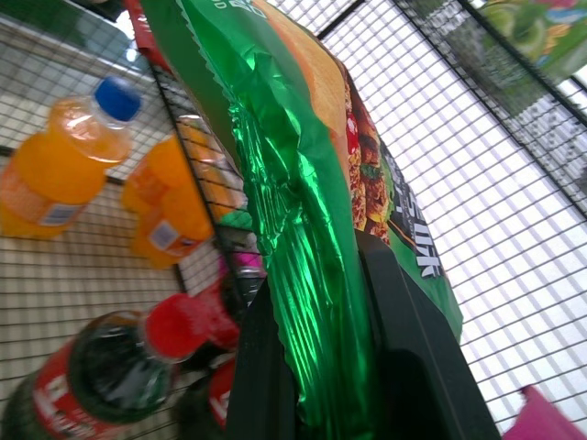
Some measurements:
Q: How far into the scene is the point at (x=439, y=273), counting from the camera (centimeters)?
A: The point at (x=439, y=273) sits about 16.7 cm away.
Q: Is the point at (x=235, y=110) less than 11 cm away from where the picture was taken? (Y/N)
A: Y
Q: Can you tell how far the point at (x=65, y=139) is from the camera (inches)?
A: Maybe 9.7 in.
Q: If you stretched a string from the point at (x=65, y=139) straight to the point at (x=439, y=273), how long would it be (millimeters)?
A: Around 251 mm.
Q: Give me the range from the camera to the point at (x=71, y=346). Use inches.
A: The camera is 7.5 in from the point at (x=71, y=346).
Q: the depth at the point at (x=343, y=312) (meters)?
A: About 0.060 m from the camera.
